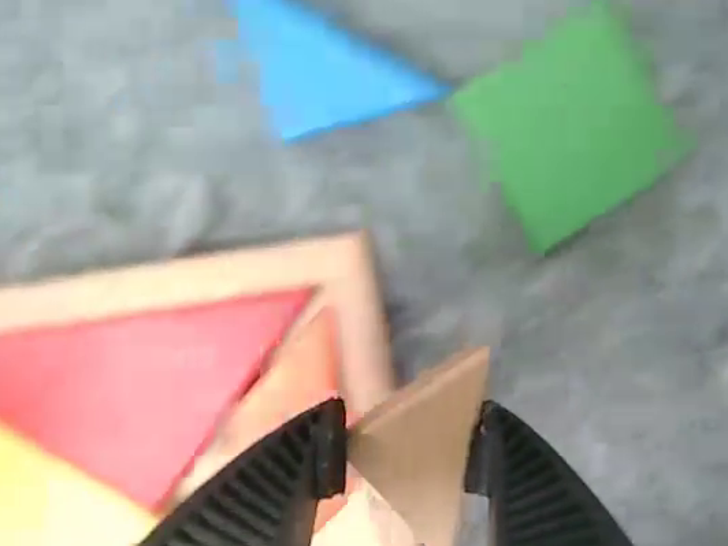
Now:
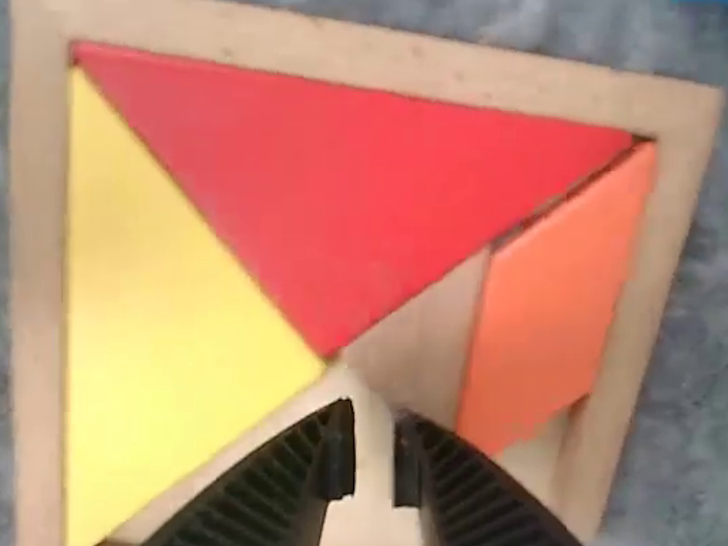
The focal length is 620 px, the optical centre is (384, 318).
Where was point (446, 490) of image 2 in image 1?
on the gripper
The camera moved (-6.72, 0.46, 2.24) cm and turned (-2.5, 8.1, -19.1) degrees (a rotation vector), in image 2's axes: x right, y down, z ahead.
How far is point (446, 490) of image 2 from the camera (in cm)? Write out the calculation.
Match in image 1: it moves with the camera, so can't triangulate
Estimated depth ≈ 10.4 cm
